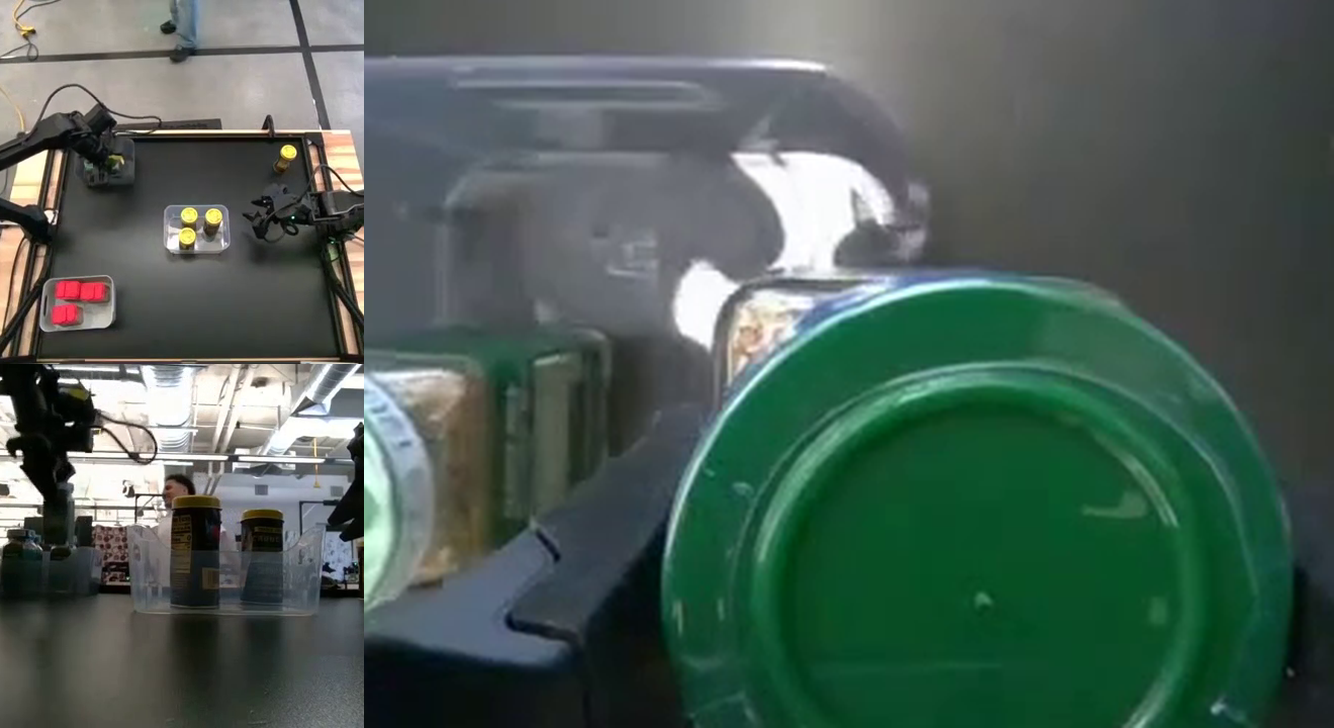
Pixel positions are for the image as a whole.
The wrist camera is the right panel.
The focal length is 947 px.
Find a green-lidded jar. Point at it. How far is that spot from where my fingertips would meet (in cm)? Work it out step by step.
Where the fingertips would meet: pixel (911, 457), depth ≈ 11.0 cm
Green-lidded jar: pixel (976, 572), depth ≈ 6.5 cm
Forward = object depth - fingertip depth = 6.5 - 11.0 = -4.5 cm
Right of the fingertips ≈ 0.0 cm
Down from the fingertips ≈ 0.0 cm
Total distance = sqrt(forward^2 + right^2 + down^2) = sqrt((-4.5)^2 + 0.0^2 + 0.0^2) = 4.5 cm
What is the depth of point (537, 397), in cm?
20.7
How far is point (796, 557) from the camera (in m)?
0.066
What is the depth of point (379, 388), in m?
0.160
